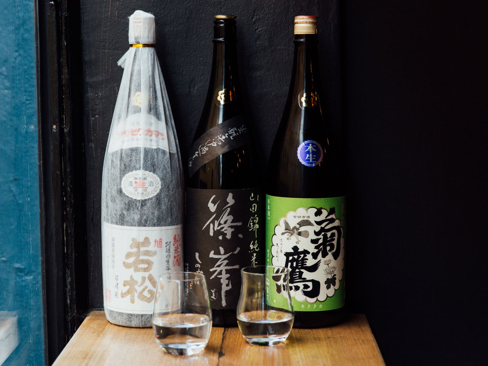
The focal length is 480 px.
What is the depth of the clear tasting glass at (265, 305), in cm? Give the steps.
Opposite edges: (265, 265), (265, 345)
Physical size ≈ 11.1 cm
Size in pixels = 345 - 265 = 80 px
Distance = focal length * physical size / size in pixels = 480 * 11.1 / 80 = 66.6 cm
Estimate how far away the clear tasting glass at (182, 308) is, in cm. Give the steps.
Opposite edges: (182, 272), (182, 355)
Physical size ≈ 11.0 cm
Size in pixels = 355 - 272 = 83 px
Distance = focal length * physical size / size in pixels = 480 * 11.0 / 83 = 63.6 cm
